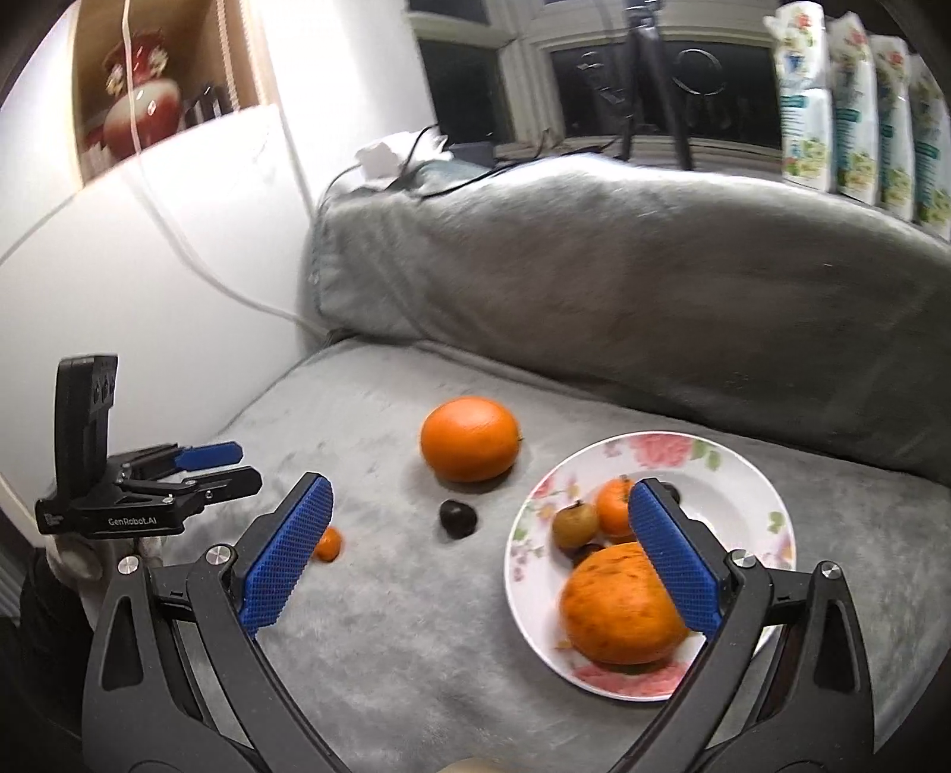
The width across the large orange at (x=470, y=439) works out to 3 in.
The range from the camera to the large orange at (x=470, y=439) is 10 in.
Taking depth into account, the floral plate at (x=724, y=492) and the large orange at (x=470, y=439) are 7 in apart.
